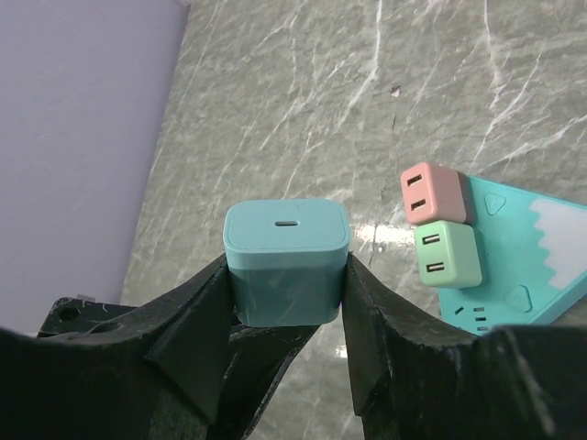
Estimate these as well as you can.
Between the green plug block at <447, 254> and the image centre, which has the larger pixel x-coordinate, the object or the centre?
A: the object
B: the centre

A

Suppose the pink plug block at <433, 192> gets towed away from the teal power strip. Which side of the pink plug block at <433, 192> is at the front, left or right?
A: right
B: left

B

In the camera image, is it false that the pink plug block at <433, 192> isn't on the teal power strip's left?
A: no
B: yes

B

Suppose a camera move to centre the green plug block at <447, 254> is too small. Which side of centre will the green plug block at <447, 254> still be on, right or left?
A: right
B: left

A

